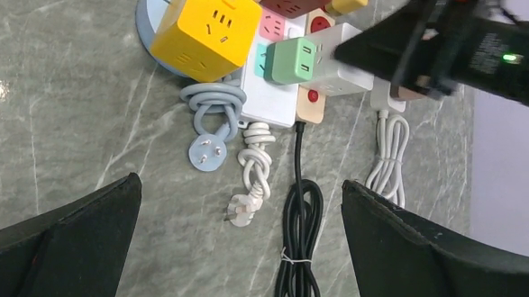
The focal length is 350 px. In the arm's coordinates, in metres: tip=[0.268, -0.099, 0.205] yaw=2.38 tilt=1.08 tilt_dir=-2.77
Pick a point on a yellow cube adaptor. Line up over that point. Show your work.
Yellow cube adaptor: at (205, 33)
Spot straight below the gripper: (107, 171)
Error right in the picture: about 0.037 m
Error up in the picture: about 0.102 m
Picture right, in the arm's axes = (cos(yaw), sin(yaw)) = (cos(2.38), sin(2.38)) = (-0.724, 0.690)
Picture up, in the arm's axes = (-sin(yaw), cos(yaw)) = (-0.690, -0.724)
Move = error right * picture right + error up * picture up = 0.037 * (-0.724, 0.690) + 0.102 * (-0.690, -0.724) = (-0.097, -0.048) m
Target = tip + move = (0.268, -0.099) + (-0.097, -0.048) = (0.171, -0.147) m
Distance to move = sqrt((-0.097)^2 + (-0.048)^2) = 0.108 m
Lined up before the move (within 0.02 m)? 0.108 >= 0.02, so no
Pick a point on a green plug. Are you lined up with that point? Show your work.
Green plug: at (289, 60)
Spot straight below the gripper: (107, 171)
Error right in the picture: about 0.145 m
Error up in the picture: about 0.108 m
Picture right, in the arm's axes = (cos(yaw), sin(yaw)) = (cos(2.38), sin(2.38)) = (-0.724, 0.690)
Picture up, in the arm's axes = (-sin(yaw), cos(yaw)) = (-0.690, -0.724)
Move = error right * picture right + error up * picture up = 0.145 * (-0.724, 0.690) + 0.108 * (-0.690, -0.724) = (-0.179, 0.022) m
Target = tip + move = (0.268, -0.099) + (-0.179, 0.022) = (0.089, -0.077) m
Distance to move = sqrt((-0.179)^2 + 0.022^2) = 0.180 m
Lined up (within 0.02 m)? 0.180 >= 0.02, so no
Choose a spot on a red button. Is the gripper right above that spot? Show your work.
Red button: at (314, 96)
Spot straight below the gripper: (107, 171)
Error right in the picture: about 0.221 m
Error up in the picture: about 0.087 m
Picture right, in the arm's axes = (cos(yaw), sin(yaw)) = (cos(2.38), sin(2.38)) = (-0.724, 0.690)
Picture up, in the arm's axes = (-sin(yaw), cos(yaw)) = (-0.690, -0.724)
Move = error right * picture right + error up * picture up = 0.221 * (-0.724, 0.690) + 0.087 * (-0.690, -0.724) = (-0.220, 0.090) m
Target = tip + move = (0.268, -0.099) + (-0.220, 0.090) = (0.048, -0.009) m
Distance to move = sqrt((-0.220)^2 + 0.090^2) = 0.238 m
Lined up (within 0.02 m)? 0.238 >= 0.02, so no
